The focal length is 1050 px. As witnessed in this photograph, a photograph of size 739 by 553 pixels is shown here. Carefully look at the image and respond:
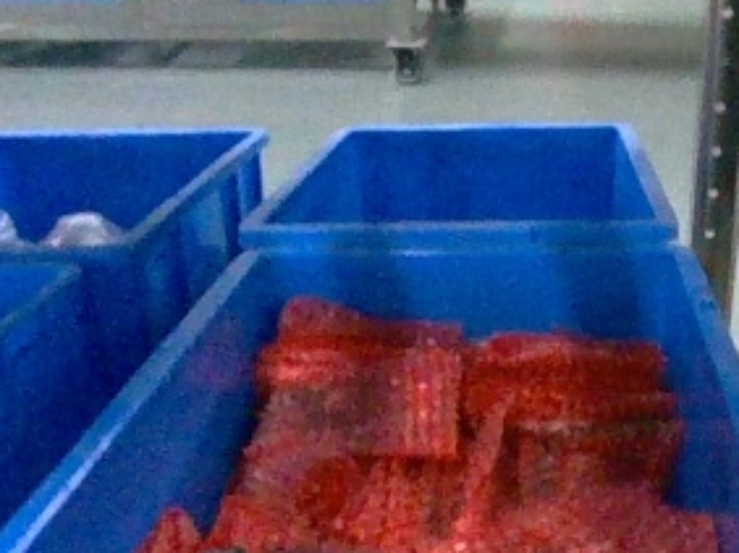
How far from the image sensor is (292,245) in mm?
838

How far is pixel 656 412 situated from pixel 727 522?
183 mm

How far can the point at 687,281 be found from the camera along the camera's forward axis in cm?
72.2

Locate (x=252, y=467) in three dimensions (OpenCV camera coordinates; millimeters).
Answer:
(-72, 122, 689)

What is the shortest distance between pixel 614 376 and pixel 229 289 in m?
0.27

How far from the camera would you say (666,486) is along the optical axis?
697mm

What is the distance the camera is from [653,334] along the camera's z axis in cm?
80.1

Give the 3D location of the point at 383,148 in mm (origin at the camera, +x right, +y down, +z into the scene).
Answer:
(21, -149, 1258)

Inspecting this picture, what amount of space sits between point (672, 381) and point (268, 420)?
0.28m

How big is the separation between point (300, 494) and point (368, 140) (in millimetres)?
699

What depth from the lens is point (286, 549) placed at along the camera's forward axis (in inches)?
22.15

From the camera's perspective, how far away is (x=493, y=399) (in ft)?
2.35

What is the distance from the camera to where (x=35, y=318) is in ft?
2.56

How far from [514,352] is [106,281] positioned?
339 mm

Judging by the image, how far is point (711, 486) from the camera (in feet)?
1.90

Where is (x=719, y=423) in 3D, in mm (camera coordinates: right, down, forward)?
(193, 81, 559)

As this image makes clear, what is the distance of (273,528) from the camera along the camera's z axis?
591 mm

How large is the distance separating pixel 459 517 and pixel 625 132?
2.338 feet
